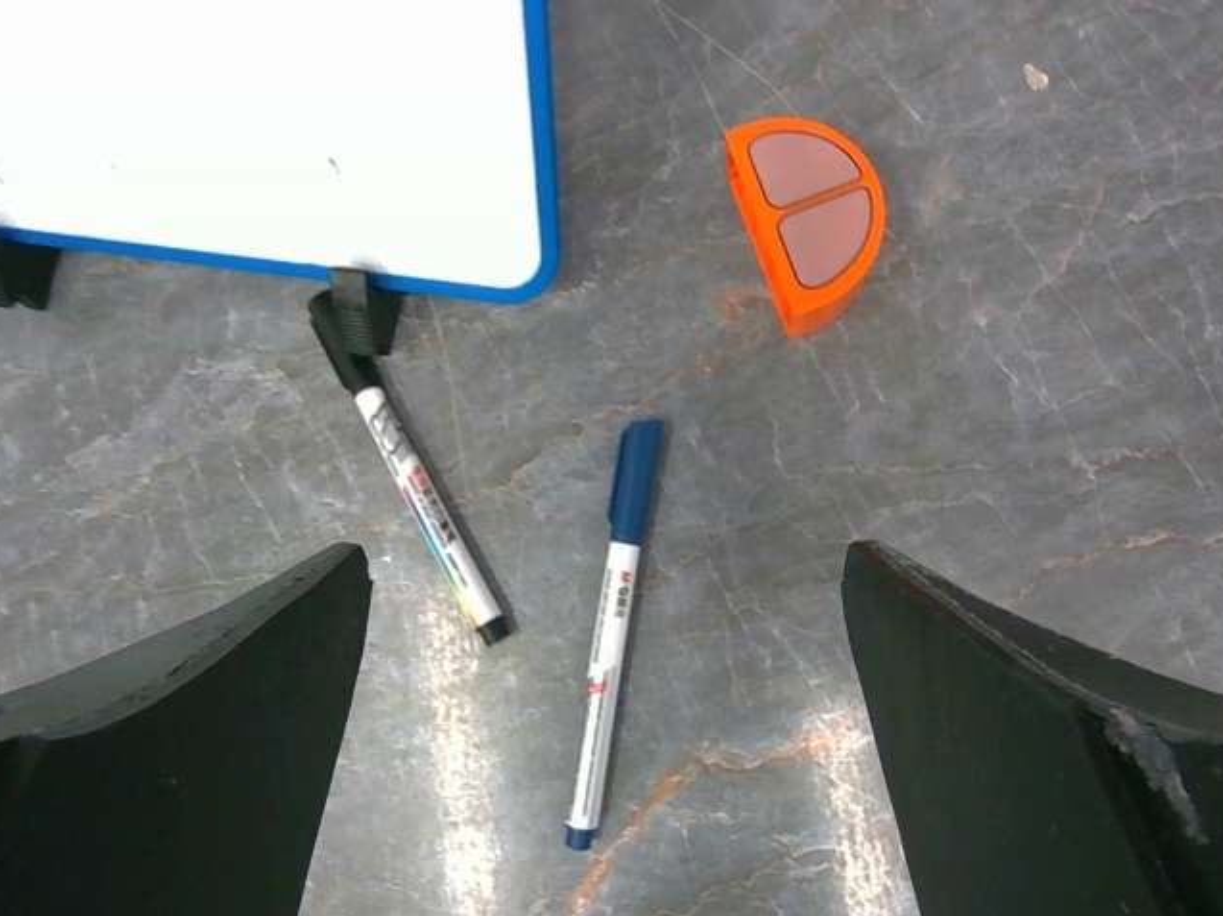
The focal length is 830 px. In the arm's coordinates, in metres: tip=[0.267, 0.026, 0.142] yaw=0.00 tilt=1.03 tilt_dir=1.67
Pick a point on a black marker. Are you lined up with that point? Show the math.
Black marker: pixel (417, 482)
Going straight down, the gripper lands at: (677, 568)
Offset right in the picture ≈ -0.089 m
Offset up in the picture ≈ 0.029 m
Picture right, in the arm's axes = (cos(yaw), sin(yaw)) = (cos(0.00), sin(0.00)) = (1.000, 0.000)
Picture up, in the arm's axes = (-sin(yaw), cos(yaw)) = (0.000, 1.000)
Move = offset right * picture right + offset up * picture up = -0.089 * (1.000, 0.000) + 0.029 * (0.000, 1.000) = (-0.089, 0.029) m
Target = tip + move = (0.267, 0.026) + (-0.089, 0.029) = (0.178, 0.055) m
Length of the move = sqrt((-0.089)^2 + 0.029^2) = 0.094 m
Lined up (within 0.02 m)? 0.094 >= 0.02, so no
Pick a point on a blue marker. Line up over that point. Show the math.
Blue marker: pixel (611, 636)
Going straight down, the gripper lands at: (677, 568)
Offset right in the picture ≈ -0.021 m
Offset up in the picture ≈ -0.022 m
Picture right, in the arm's axes = (cos(yaw), sin(yaw)) = (cos(0.00), sin(0.00)) = (1.000, 0.000)
Picture up, in the arm's axes = (-sin(yaw), cos(yaw)) = (0.000, 1.000)
Move = offset right * picture right + offset up * picture up = -0.021 * (1.000, 0.000) + (-0.022) * (0.000, 1.000) = (-0.021, -0.022) m
Target = tip + move = (0.267, 0.026) + (-0.021, -0.022) = (0.246, 0.004) m
Length of the move = sqrt((-0.021)^2 + (-0.022)^2) = 0.030 m
Already lined up (within 0.02 m)? 0.030 >= 0.02, so no
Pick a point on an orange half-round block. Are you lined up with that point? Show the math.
Orange half-round block: pixel (805, 219)
Going straight down, the gripper lands at: (677, 568)
Offset right in the picture ≈ 0.043 m
Offset up in the picture ≈ 0.105 m
Picture right, in the arm's axes = (cos(yaw), sin(yaw)) = (cos(0.00), sin(0.00)) = (1.000, 0.000)
Picture up, in the arm's axes = (-sin(yaw), cos(yaw)) = (0.000, 1.000)
Move = offset right * picture right + offset up * picture up = 0.043 * (1.000, 0.000) + 0.105 * (0.000, 1.000) = (0.043, 0.105) m
Target = tip + move = (0.267, 0.026) + (0.043, 0.105) = (0.310, 0.131) m
Length of the move = sqrt(0.043^2 + 0.105^2) = 0.113 m
Lined up (within 0.02 m)? 0.113 >= 0.02, so no
